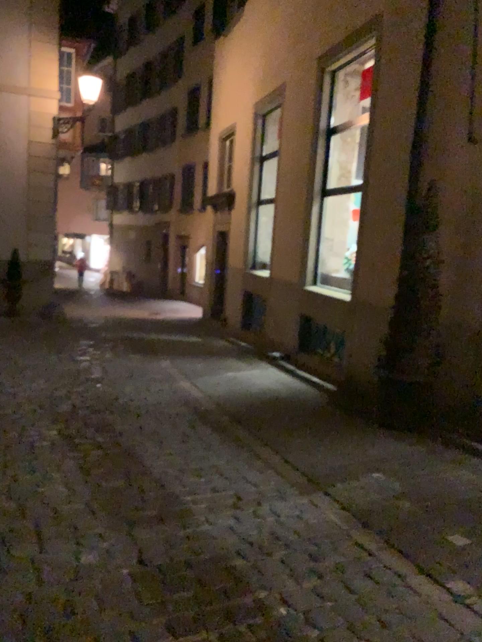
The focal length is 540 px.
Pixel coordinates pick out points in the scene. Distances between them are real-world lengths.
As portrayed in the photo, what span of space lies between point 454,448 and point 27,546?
3.19 metres

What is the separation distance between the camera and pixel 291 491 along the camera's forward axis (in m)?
3.43

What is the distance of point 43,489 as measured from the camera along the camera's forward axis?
10.1 ft

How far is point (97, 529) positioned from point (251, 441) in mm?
1840

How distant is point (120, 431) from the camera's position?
429cm

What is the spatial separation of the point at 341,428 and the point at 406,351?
0.90m

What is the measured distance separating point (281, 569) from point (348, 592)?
12.6 inches

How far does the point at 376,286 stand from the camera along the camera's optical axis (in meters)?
4.99

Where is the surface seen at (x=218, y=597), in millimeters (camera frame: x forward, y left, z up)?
(2248, 90, -1184)

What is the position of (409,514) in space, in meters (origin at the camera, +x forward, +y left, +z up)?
(3.16, -0.99, -1.18)

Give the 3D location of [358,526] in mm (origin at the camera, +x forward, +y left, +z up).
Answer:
(2992, -662, -1184)

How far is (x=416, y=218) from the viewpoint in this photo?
4676 mm

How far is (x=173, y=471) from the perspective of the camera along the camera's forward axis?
3580 mm

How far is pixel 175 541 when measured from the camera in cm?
267

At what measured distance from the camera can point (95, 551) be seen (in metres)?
2.50

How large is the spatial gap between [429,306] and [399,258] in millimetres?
495

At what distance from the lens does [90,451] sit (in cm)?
377
